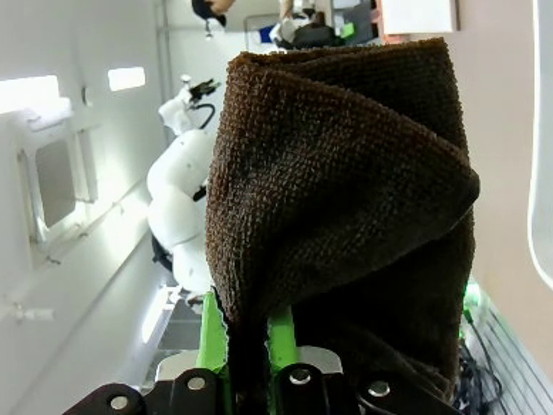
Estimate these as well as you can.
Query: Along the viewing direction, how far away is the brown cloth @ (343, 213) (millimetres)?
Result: I'd estimate 143 millimetres.
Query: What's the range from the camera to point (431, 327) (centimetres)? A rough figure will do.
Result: Roughly 17 centimetres from the viewpoint.
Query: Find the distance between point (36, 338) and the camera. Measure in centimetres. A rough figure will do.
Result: 285 centimetres or so.
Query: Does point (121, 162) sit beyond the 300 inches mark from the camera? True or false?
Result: False
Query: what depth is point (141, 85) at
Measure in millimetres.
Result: 4893 millimetres or so.
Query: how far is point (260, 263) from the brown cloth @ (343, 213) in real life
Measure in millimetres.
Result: Approximately 26 millimetres.
